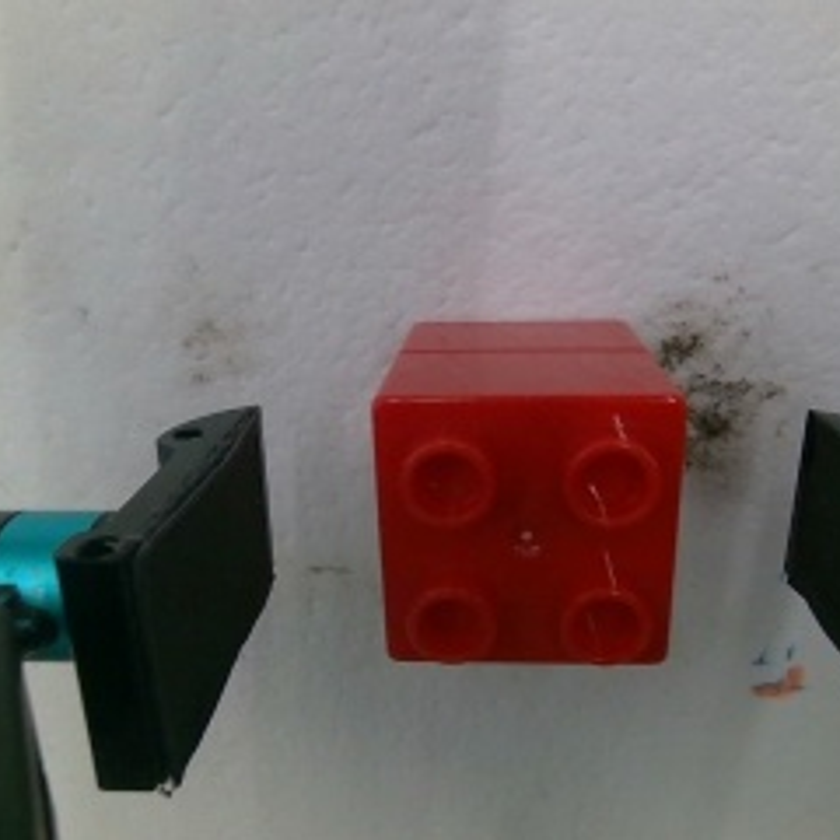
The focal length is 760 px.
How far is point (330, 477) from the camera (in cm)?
11.9
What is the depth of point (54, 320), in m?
0.11
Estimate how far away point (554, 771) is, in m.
0.14
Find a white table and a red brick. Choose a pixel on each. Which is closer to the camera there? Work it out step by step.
White table: pixel (502, 173), depth ≈ 10.4 cm
Red brick: pixel (526, 526), depth ≈ 7.6 cm
Compare the depths: 7.6 < 10.4
Answer: red brick
